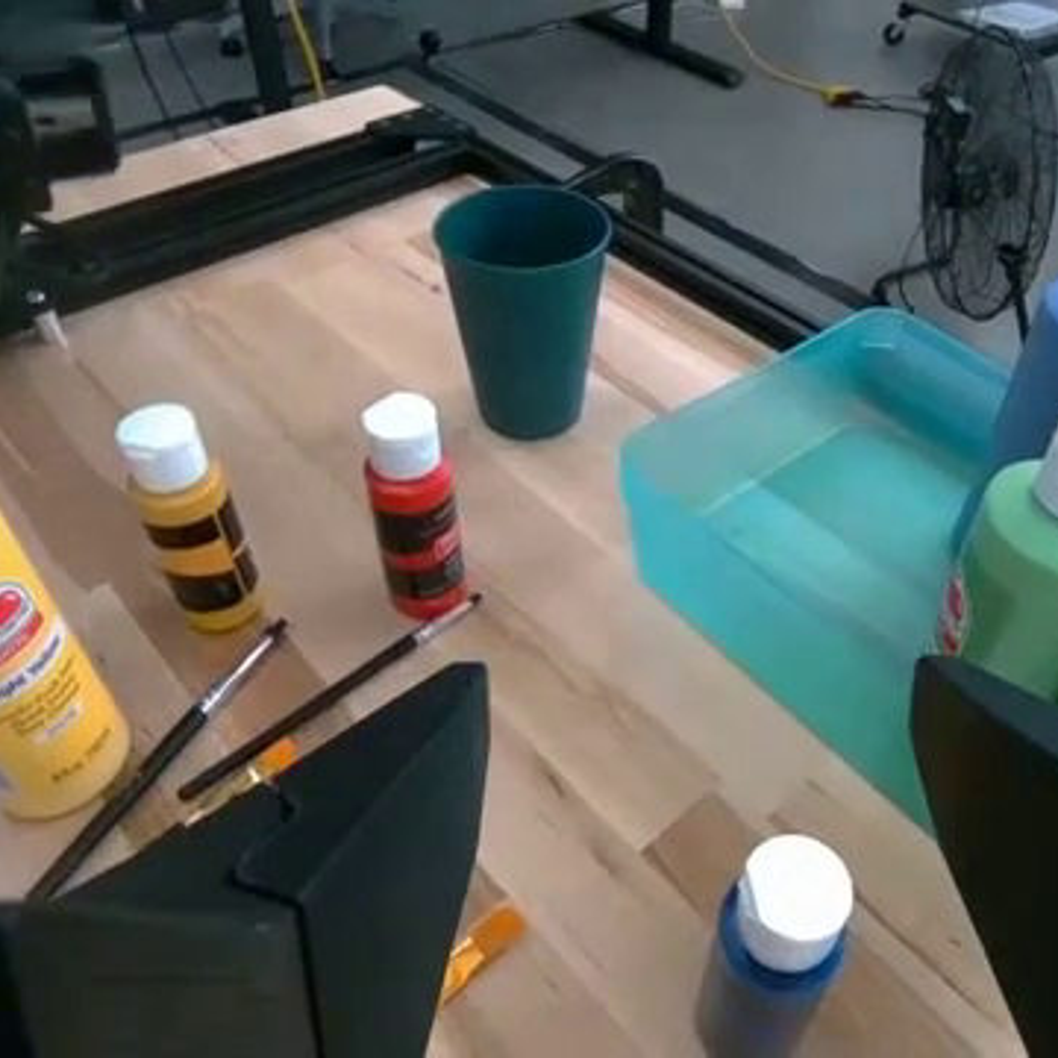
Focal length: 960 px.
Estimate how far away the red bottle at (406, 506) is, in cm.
36.3
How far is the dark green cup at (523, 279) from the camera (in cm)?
47.1
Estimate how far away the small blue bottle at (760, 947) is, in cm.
23.8
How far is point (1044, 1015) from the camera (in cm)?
8.0
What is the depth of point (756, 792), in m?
0.358
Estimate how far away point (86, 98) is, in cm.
32.1
